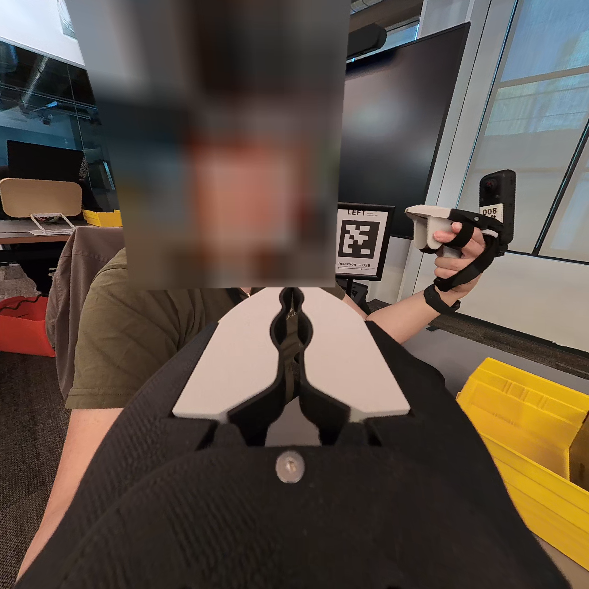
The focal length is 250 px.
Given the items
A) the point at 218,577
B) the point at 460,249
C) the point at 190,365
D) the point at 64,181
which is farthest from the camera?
the point at 64,181

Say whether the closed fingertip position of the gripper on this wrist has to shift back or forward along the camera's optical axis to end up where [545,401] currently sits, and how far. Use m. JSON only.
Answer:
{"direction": "forward", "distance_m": 0.253}

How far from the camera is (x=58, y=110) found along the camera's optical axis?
3364 mm

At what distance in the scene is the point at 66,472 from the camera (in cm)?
23.4

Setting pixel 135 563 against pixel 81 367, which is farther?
pixel 81 367

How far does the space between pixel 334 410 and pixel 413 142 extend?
5.432ft

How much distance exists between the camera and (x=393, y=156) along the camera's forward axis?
141.8 cm

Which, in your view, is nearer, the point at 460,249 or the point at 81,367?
the point at 81,367

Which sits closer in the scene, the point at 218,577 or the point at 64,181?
the point at 218,577

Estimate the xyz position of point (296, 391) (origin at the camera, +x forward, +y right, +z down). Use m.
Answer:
(0.541, 0.005, 0.212)

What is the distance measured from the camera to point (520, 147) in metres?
2.17

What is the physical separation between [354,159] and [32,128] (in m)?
4.54

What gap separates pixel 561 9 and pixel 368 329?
11.202 ft

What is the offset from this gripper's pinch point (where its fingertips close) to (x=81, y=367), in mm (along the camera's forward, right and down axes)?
(130, -236, 88)

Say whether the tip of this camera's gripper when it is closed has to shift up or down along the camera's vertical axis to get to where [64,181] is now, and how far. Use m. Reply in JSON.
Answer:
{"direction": "up", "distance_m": 0.642}

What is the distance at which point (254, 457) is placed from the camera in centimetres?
5.2

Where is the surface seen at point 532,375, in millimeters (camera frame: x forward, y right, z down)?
(417, 401, 137)

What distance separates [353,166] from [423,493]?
1.80 meters

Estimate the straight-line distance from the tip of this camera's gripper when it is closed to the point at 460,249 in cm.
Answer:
35.9

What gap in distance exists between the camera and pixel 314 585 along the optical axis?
0.04m

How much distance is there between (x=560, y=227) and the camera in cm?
208.8

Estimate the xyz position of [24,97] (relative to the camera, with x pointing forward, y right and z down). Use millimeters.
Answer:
(3226, -3526, -2569)

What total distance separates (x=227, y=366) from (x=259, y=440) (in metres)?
0.36

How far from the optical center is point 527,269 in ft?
7.31

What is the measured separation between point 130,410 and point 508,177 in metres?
0.52

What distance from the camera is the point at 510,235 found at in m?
0.39

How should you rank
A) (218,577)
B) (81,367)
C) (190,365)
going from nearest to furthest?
(218,577)
(190,365)
(81,367)
